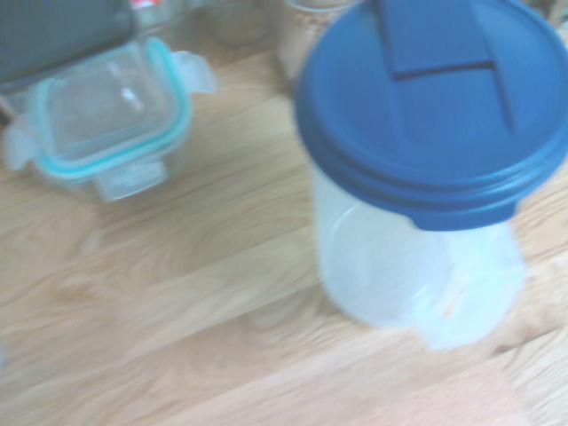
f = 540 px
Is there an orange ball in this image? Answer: no
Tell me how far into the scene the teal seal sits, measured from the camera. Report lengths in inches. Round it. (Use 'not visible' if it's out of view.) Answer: 17 inches from the camera.
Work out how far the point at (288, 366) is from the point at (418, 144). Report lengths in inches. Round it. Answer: Around 9 inches.
